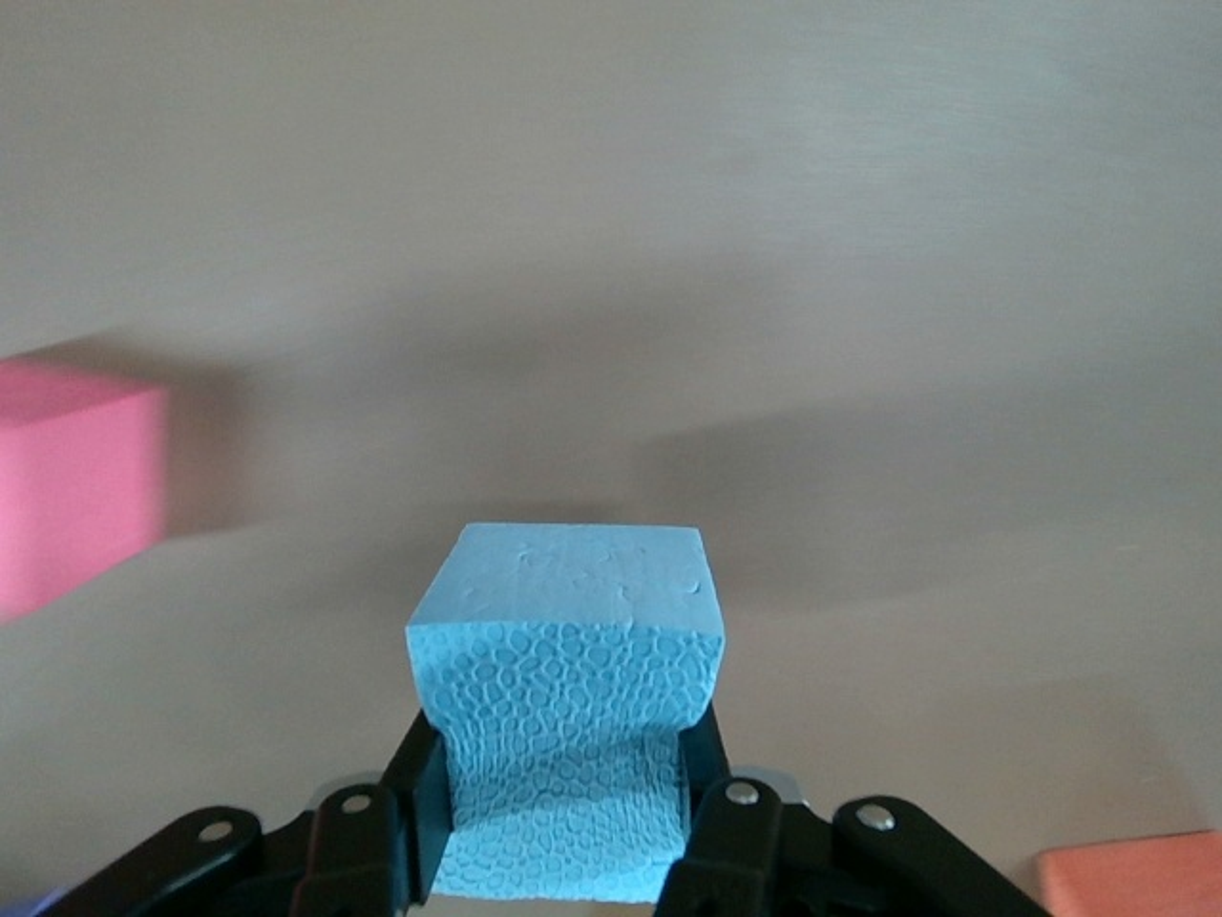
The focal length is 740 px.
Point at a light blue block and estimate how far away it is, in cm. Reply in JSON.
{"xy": [566, 644], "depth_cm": 13.6}
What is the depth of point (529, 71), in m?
0.220
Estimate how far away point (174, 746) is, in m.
0.298
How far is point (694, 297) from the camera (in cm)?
23.4
